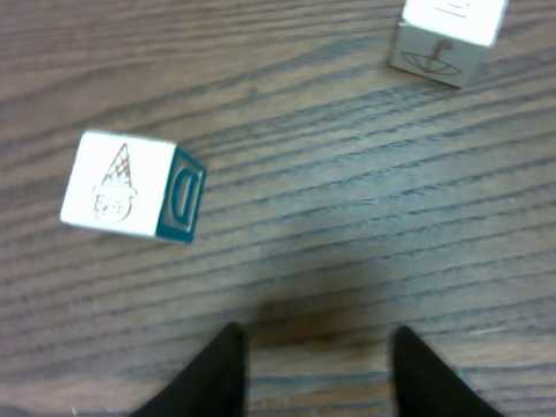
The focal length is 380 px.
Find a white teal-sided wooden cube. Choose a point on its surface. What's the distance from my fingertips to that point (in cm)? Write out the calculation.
Where the fingertips would meet: at (327, 345), depth ≈ 9.5 cm
White teal-sided wooden cube: at (137, 181), depth ≈ 11.4 cm
Ahead = object depth − fingertip depth = 11.4 − 9.5 = 1.9 cm
Right of the fingertips ≈ -5.8 cm
Down from the fingertips ≈ -4.3 cm
Straight-line distance = √(ahead² + right² + down²) = √(1.9² + (-5.8)² + (-4.3)²) = 7.5 cm
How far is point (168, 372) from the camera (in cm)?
13.3
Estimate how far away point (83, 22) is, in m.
0.157
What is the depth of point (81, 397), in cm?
13.2
